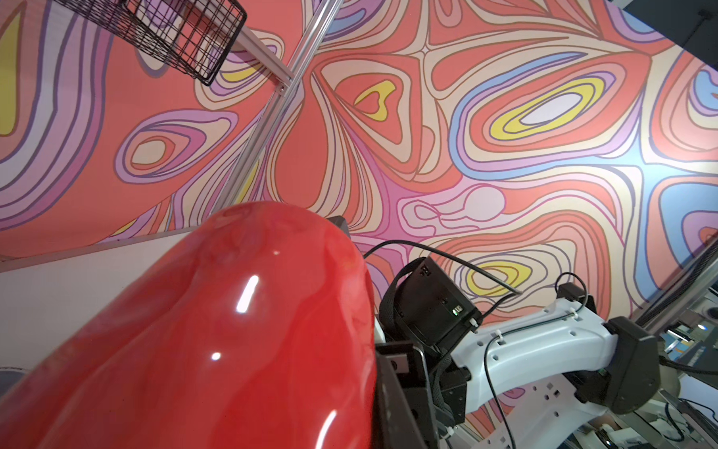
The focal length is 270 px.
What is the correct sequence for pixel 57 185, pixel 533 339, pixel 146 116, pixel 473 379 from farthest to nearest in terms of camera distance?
pixel 146 116 > pixel 57 185 > pixel 533 339 > pixel 473 379

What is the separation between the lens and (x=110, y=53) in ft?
1.21

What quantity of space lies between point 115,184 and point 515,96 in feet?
2.76

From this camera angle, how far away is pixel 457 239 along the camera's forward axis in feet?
2.24

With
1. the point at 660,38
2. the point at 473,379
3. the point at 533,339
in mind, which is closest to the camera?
the point at 473,379

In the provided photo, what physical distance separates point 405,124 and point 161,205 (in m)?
0.61

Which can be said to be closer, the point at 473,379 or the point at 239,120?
the point at 473,379

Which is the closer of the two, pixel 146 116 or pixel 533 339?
pixel 533 339

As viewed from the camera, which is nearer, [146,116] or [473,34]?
[146,116]

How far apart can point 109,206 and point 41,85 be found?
0.22 meters

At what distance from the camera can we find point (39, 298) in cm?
36.1

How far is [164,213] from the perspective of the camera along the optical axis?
2.024 ft

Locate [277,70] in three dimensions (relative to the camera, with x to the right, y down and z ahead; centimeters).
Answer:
(-19.5, -34.4, 63.0)

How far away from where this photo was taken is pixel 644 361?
11.54 inches

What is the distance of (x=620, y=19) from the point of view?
56.6cm

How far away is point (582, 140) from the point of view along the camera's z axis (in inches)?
23.86

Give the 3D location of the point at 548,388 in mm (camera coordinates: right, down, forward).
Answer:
(256, 207, 367)

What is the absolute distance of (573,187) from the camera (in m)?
0.62

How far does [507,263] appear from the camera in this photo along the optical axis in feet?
2.20

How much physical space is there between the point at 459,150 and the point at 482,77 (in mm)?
160

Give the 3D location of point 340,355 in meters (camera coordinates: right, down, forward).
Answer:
(-0.005, 0.031, 0.067)

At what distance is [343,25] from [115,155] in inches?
22.60

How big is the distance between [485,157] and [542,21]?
0.29m
